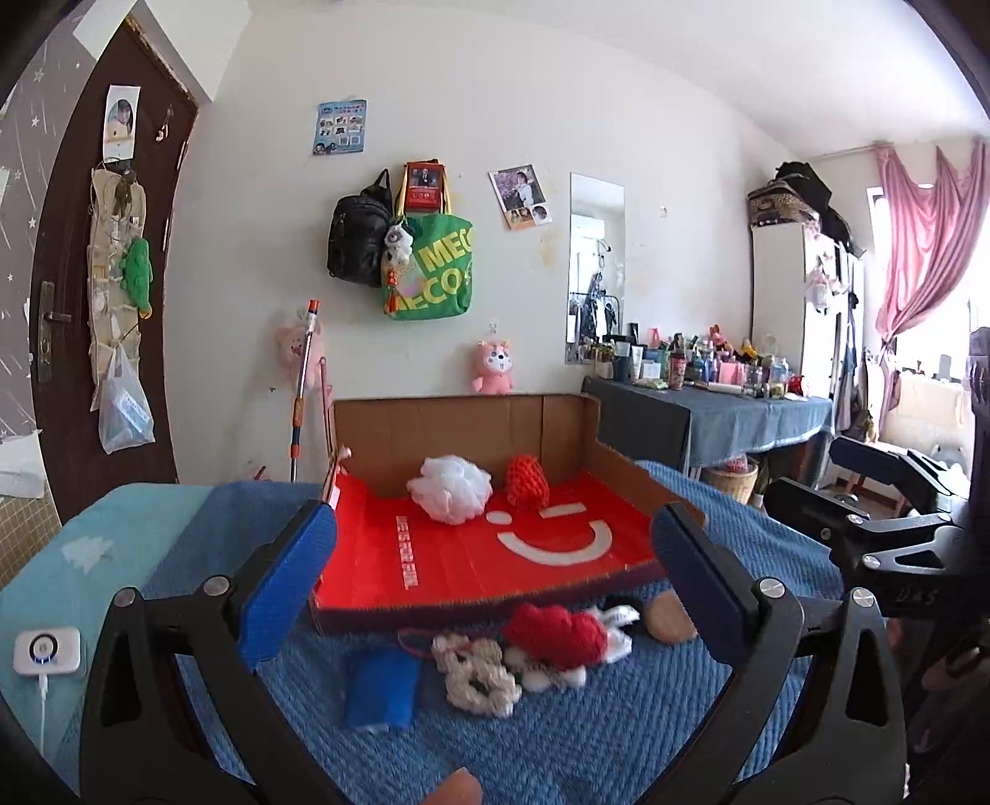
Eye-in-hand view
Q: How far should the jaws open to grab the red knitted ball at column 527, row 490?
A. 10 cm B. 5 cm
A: B
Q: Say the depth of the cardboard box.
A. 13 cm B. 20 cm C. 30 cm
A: C
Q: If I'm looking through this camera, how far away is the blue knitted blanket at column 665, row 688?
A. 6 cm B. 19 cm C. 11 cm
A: B
